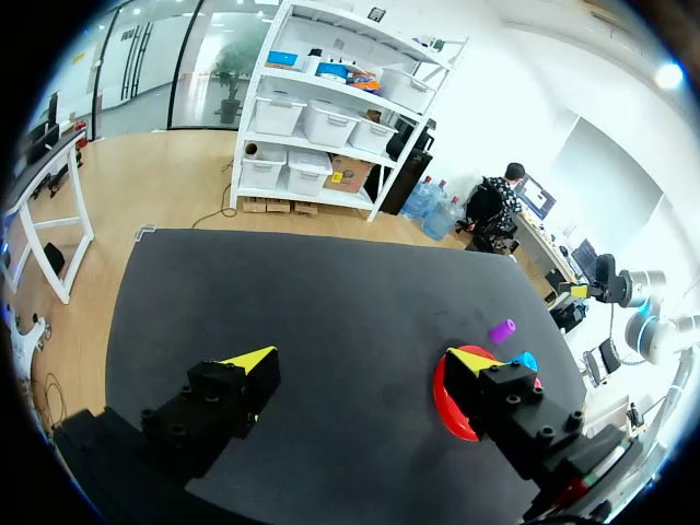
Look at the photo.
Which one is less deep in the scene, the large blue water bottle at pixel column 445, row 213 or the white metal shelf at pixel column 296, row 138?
white metal shelf
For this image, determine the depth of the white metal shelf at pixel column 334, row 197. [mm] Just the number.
1635
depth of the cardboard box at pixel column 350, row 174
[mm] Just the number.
1633
